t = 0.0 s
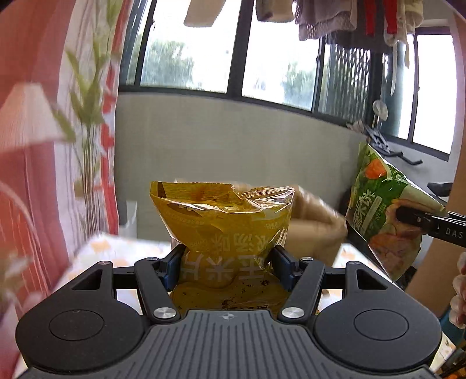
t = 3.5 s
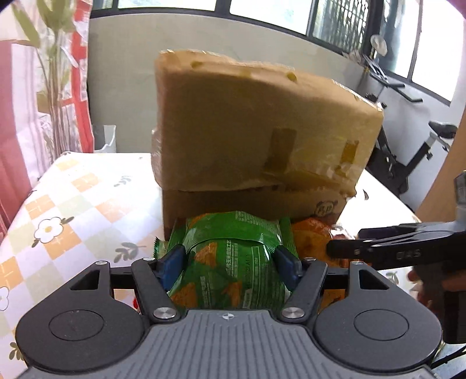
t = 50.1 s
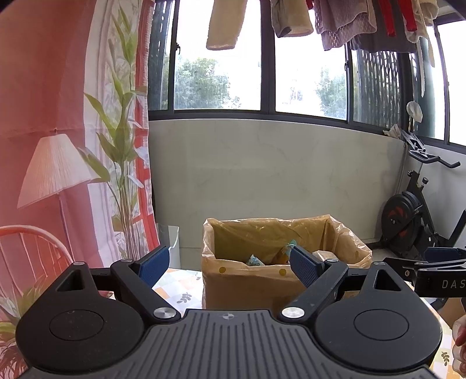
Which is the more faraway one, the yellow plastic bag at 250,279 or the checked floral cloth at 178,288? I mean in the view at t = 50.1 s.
the checked floral cloth
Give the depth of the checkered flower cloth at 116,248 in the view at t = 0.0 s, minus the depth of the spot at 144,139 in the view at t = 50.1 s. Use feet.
-0.7 feet
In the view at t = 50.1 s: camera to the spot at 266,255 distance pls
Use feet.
1.6 feet
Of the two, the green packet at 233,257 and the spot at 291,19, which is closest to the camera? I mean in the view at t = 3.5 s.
the green packet at 233,257
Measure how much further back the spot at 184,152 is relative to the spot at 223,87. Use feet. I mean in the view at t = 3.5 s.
0.1 feet
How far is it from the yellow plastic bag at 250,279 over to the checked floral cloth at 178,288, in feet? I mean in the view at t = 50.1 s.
1.1 feet
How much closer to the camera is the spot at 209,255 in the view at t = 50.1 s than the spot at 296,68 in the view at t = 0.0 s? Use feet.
4.0 feet
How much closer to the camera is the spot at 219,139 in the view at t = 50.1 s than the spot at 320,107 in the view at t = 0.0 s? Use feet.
0.9 feet
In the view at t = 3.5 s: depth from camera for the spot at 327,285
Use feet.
0.3 feet
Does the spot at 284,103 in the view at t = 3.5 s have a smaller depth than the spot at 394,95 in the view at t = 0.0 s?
yes
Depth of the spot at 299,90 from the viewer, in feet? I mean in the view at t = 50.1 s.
5.0 feet
